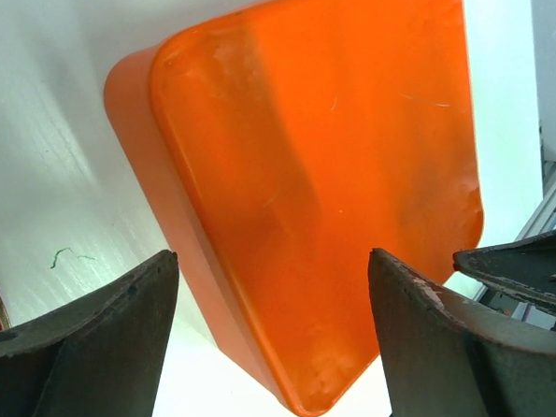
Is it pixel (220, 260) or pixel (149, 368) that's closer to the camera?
pixel (149, 368)

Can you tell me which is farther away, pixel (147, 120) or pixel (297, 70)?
pixel (297, 70)

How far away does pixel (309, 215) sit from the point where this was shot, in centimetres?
17.9

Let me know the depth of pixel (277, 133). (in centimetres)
15.8

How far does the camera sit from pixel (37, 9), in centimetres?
15.4

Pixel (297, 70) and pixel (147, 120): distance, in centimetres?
6.3

